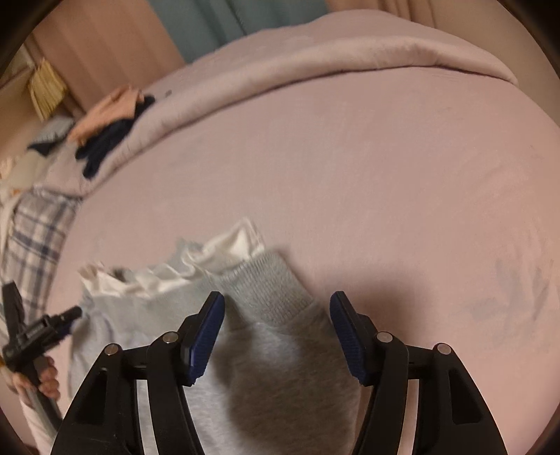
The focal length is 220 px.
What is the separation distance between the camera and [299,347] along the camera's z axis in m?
0.140

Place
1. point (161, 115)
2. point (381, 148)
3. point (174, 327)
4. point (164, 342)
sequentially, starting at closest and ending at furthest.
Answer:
point (164, 342), point (174, 327), point (381, 148), point (161, 115)

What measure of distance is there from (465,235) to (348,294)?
12.2 centimetres

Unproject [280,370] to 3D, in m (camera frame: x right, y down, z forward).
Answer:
(0.000, 0.092, 0.135)

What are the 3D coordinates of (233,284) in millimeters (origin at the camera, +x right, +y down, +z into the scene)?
(-34, 31, 154)

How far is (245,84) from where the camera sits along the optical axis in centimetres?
37.6

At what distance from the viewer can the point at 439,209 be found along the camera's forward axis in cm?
16.0

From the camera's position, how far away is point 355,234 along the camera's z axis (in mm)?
179

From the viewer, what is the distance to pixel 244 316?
0.509 feet

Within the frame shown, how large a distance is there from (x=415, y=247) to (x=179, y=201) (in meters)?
0.303

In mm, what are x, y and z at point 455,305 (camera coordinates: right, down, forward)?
(133, 49, 119)

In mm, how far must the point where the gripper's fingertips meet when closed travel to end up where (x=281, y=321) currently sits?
27

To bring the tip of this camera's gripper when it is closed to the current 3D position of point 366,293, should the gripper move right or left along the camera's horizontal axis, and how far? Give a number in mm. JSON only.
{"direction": "right", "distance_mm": 65}

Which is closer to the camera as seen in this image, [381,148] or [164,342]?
[164,342]

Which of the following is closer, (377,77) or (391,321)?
(391,321)

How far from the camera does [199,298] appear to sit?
0.537 ft

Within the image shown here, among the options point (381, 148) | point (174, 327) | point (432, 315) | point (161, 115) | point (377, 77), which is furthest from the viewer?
point (161, 115)

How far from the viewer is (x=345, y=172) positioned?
0.712 ft

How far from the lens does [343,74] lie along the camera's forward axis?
1.174 feet

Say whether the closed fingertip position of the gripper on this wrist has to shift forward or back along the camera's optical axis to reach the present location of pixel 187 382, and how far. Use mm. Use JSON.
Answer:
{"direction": "back", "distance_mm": 67}

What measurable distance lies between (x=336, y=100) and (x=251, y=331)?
36.2cm

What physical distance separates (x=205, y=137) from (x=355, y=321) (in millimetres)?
419

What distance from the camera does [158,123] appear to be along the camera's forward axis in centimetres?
44.1

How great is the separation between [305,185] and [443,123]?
235 millimetres

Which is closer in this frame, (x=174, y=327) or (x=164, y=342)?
(x=164, y=342)

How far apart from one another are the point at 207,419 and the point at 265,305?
0.117 metres

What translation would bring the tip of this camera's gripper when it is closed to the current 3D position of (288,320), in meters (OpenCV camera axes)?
(0.005, 0.019, 0.016)
